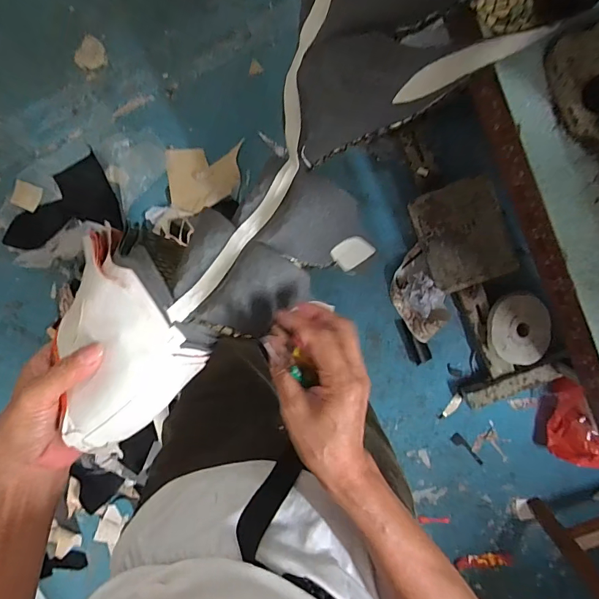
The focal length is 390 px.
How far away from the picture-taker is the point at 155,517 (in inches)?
13.18

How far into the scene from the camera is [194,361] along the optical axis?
31.0cm

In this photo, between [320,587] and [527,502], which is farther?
[527,502]

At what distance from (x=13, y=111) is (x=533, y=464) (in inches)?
67.79

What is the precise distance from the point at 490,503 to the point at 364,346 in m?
0.589

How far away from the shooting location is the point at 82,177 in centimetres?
106.0

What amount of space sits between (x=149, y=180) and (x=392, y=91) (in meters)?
0.919

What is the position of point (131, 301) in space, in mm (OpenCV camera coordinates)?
(-120, 2, 279)

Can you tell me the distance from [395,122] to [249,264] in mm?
156

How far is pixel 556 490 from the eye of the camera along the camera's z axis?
3.445 ft

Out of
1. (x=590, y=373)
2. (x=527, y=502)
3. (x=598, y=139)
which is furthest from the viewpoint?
(x=527, y=502)

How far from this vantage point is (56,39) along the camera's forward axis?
1.012 m

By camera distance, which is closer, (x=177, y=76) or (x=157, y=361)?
(x=157, y=361)

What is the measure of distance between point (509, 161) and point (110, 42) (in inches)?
42.74

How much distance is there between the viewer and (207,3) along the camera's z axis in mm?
955

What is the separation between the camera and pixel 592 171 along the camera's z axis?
31.3cm

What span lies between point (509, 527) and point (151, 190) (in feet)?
4.606

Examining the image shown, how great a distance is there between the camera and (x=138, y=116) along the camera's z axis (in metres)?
1.022

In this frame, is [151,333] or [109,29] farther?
[109,29]

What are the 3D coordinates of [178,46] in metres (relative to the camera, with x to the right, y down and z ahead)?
(-0.307, -0.641, 0.989)

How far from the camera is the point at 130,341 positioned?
270mm

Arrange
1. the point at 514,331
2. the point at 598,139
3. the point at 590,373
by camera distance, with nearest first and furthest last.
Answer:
the point at 598,139 → the point at 590,373 → the point at 514,331

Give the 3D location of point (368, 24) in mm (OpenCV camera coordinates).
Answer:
(45, -180, 255)
